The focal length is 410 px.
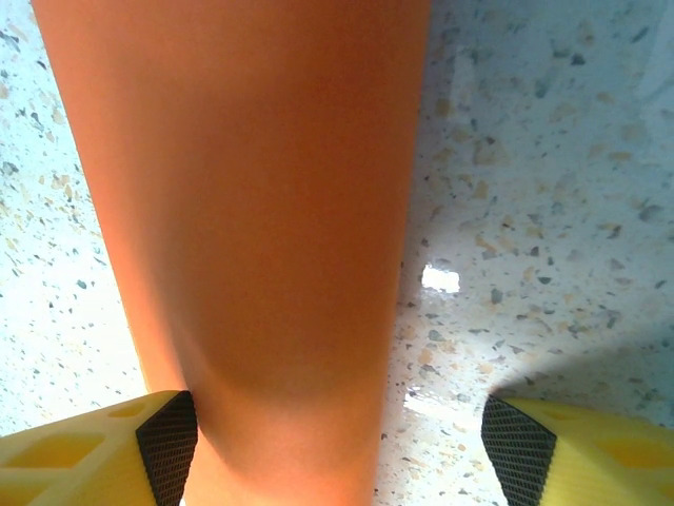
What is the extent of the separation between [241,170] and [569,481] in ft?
0.235

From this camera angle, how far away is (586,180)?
0.205ft

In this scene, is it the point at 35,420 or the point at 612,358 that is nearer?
the point at 612,358

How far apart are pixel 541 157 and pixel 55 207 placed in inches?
4.68

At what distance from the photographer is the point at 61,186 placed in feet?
0.349

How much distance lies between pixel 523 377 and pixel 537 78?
0.057 meters

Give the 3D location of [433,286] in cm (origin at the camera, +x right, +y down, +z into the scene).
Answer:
(1.9, 0.6, 8.1)

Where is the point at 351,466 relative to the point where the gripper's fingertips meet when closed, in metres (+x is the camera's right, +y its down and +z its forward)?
(0.002, 0.019, 0.011)

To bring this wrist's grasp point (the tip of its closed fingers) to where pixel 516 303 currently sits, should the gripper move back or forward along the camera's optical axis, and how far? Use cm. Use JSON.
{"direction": "back", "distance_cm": 1.7}

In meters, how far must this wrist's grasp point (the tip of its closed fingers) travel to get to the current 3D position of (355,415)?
0.004

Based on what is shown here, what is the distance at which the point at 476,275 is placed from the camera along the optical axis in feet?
0.251

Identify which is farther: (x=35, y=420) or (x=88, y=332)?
(x=35, y=420)

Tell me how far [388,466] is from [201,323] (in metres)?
0.066

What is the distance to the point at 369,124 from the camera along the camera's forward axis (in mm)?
64

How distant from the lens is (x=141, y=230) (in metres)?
0.086

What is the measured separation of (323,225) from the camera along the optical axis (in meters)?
0.071

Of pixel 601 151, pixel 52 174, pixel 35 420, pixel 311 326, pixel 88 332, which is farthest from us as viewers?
pixel 35 420

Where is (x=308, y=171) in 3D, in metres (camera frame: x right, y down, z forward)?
(-0.005, -0.014, 0.066)

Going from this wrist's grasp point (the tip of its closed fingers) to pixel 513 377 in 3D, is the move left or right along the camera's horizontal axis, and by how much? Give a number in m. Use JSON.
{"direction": "right", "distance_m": 0.035}

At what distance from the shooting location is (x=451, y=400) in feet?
0.305

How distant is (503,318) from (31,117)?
117 millimetres

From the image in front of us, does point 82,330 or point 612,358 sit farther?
point 82,330

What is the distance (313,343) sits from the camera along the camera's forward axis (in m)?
0.082

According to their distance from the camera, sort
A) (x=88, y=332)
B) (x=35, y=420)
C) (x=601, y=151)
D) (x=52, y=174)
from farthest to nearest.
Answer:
(x=35, y=420) → (x=88, y=332) → (x=52, y=174) → (x=601, y=151)

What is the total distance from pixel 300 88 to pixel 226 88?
1.2 cm

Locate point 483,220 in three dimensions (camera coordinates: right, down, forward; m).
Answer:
(0.025, -0.006, 0.071)

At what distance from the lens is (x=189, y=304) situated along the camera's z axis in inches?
3.41
